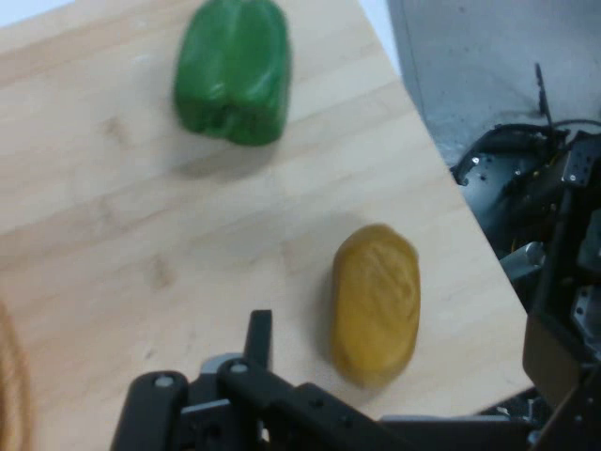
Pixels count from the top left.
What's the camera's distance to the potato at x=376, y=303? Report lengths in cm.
29.5
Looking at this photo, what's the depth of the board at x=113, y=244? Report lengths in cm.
35.0
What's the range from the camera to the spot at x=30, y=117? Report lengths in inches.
14.4
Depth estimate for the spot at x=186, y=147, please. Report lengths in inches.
14.4
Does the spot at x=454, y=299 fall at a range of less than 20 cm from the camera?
Nope.
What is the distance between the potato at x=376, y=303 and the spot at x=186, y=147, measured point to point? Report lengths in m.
0.162
